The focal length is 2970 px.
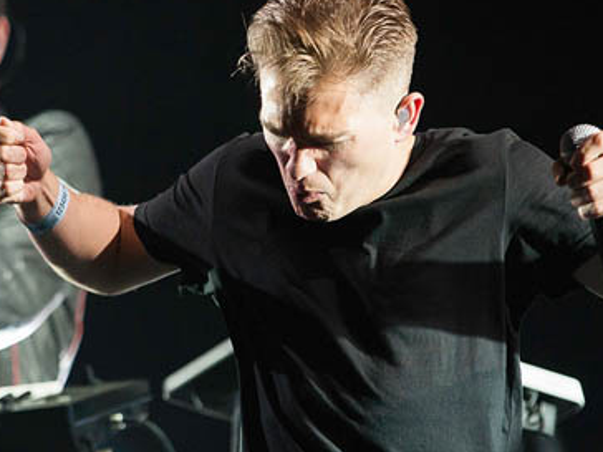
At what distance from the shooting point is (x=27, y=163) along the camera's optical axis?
4813mm

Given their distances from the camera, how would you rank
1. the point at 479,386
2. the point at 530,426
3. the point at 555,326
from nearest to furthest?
the point at 479,386 < the point at 530,426 < the point at 555,326

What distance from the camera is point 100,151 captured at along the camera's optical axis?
11424 mm

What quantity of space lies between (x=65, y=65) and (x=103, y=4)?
1.10ft

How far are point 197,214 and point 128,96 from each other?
263 inches

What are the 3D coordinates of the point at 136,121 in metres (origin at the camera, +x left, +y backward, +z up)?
(0.64, -11.55, 0.41)

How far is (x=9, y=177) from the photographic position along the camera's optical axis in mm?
4738

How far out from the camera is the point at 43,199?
4912 millimetres

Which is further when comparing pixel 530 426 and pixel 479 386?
pixel 530 426

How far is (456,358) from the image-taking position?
4503mm

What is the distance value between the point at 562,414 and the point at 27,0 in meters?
5.48

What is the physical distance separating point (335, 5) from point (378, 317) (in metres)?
0.51

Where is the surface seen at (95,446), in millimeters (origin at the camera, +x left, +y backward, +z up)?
(540, -7753, -577)

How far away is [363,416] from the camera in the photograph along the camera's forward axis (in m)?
4.45

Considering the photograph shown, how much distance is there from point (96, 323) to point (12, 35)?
1185 mm

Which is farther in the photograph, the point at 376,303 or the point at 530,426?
the point at 530,426

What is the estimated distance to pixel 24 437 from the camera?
7426mm

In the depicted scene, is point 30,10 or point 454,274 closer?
point 454,274

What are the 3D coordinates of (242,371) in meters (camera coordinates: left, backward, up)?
(0.10, -4.85, -0.24)

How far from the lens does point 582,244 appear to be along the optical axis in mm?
4552

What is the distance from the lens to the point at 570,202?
14.8 ft

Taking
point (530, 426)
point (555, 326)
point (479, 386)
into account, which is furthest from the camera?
point (555, 326)

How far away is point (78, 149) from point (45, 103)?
1157 mm
